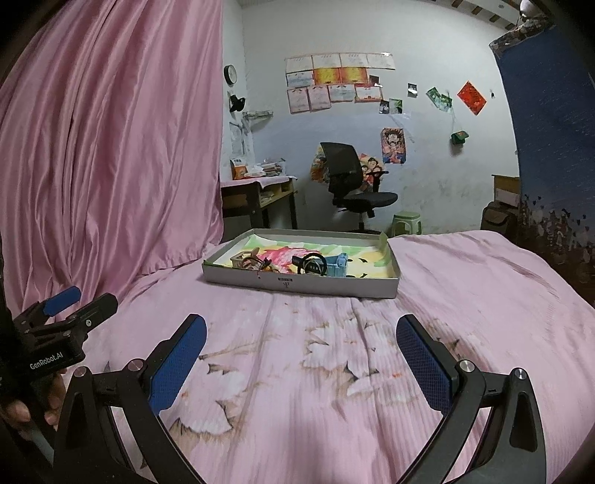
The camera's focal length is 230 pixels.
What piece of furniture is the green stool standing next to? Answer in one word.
Chair

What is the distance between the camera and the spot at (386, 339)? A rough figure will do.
It's 23 cm away.

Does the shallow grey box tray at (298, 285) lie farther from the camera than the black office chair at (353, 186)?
no

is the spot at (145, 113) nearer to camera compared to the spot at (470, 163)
yes

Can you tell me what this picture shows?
A two-fingered gripper is held over a bed with a pink floral cover and a shallow grey box of small items, in a room with a pink curtain, a desk, an office chair and papers on the wall.

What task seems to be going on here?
A gripper seems to be getting ready to pick up or sort small items in a shallow box.

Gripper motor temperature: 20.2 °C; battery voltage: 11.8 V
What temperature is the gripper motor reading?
The gripper motor is reading 20.2 °C.

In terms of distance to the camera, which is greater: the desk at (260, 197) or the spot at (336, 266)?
the desk

